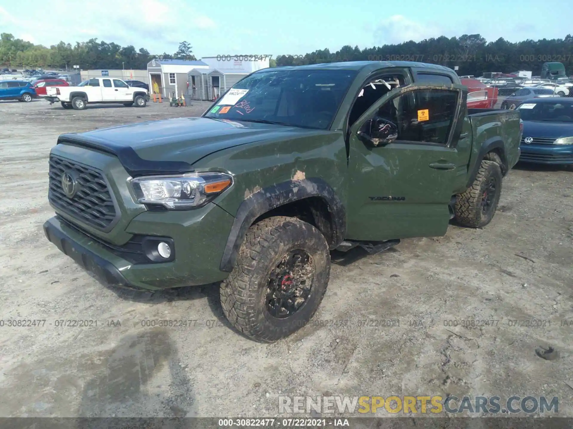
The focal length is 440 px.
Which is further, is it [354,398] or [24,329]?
[24,329]

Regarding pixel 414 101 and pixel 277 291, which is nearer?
pixel 277 291

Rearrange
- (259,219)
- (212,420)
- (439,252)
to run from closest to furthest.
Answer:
(212,420)
(259,219)
(439,252)

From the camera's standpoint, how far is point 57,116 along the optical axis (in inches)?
874

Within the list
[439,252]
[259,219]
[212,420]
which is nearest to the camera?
[212,420]

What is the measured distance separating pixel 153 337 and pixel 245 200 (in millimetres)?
1371

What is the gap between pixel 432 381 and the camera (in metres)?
2.89

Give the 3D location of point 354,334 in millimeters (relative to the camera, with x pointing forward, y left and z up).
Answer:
(3393, -527, -921)

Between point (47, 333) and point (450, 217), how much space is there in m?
3.73

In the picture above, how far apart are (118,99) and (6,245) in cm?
2595

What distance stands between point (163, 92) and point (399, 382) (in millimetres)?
41974

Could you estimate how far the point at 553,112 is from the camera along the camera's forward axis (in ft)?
33.9

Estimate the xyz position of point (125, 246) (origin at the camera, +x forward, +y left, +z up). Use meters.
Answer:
(2.84, 1.04, -0.21)

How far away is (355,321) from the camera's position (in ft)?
11.7

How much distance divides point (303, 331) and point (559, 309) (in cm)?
225

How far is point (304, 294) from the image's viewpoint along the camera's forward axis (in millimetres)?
3387

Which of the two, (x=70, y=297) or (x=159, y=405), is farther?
(x=70, y=297)

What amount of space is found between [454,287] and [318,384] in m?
1.95

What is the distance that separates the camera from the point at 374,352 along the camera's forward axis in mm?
3176

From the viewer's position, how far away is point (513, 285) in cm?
423

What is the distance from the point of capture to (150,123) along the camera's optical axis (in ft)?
12.8

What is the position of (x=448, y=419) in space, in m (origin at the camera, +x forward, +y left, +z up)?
(2.59, -0.95, -1.20)

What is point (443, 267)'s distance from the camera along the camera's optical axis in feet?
15.3
